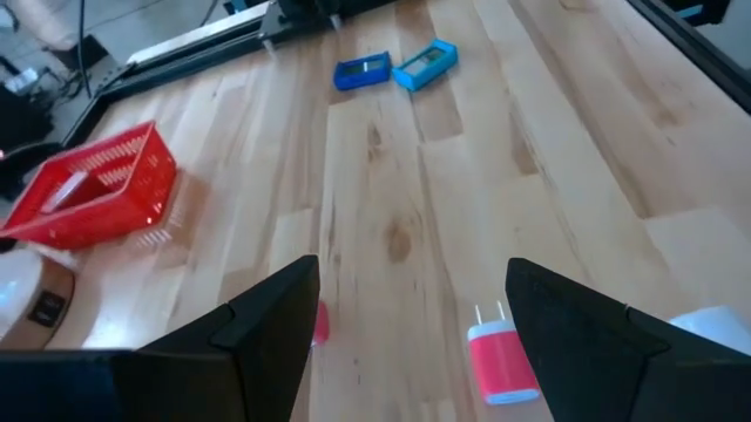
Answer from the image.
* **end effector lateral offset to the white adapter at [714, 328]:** right: 5.5 inches
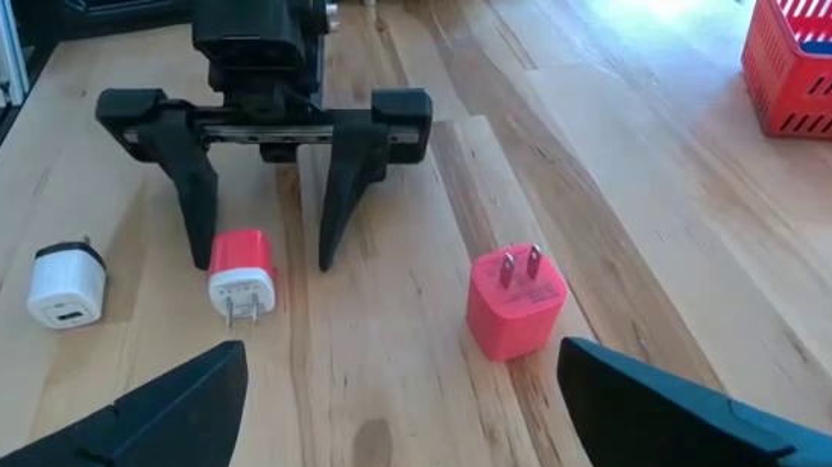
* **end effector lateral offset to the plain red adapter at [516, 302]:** right: 2.0 inches
